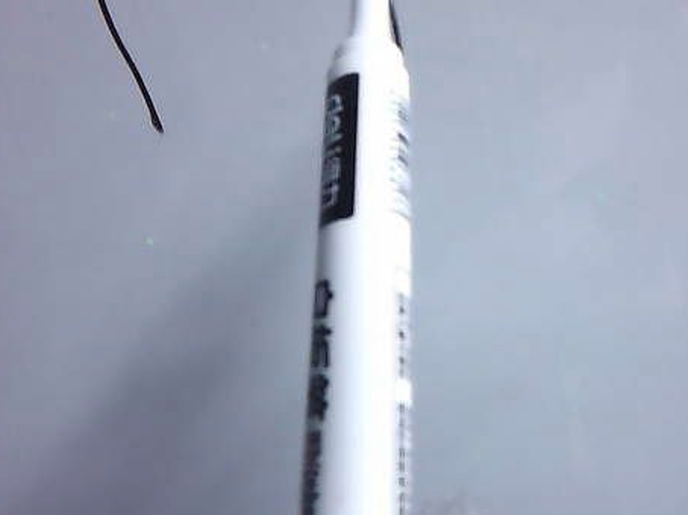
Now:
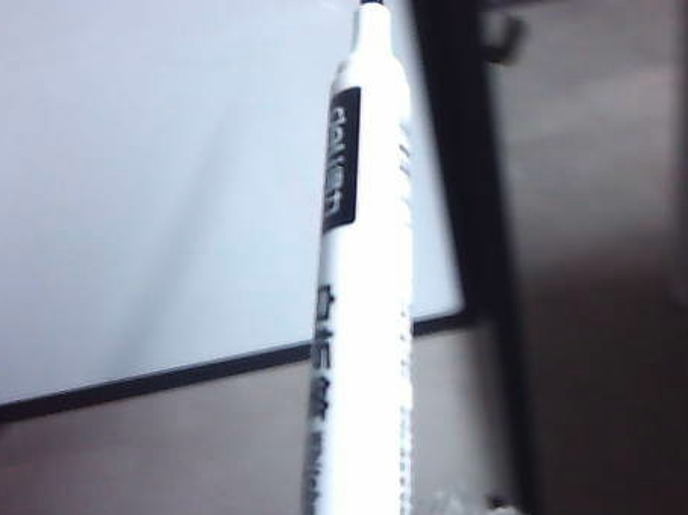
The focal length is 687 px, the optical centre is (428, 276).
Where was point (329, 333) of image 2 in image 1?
moved
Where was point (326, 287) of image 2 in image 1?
moved
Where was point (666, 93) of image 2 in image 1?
out of view
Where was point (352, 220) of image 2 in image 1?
moved
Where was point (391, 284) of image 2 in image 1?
moved
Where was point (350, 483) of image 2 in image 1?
moved
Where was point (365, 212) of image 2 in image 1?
moved
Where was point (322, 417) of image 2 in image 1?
on the gripper
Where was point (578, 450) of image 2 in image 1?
out of view
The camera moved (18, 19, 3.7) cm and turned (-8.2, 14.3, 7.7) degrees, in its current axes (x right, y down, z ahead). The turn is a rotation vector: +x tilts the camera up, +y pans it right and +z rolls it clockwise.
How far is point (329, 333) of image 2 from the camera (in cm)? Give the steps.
Same point in image 1: it moved, so can't triangulate
Depth by eye: about 9.2 cm
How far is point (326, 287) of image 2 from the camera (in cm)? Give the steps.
Same point in image 1: it moved, so can't triangulate
Depth by eye: about 9.6 cm
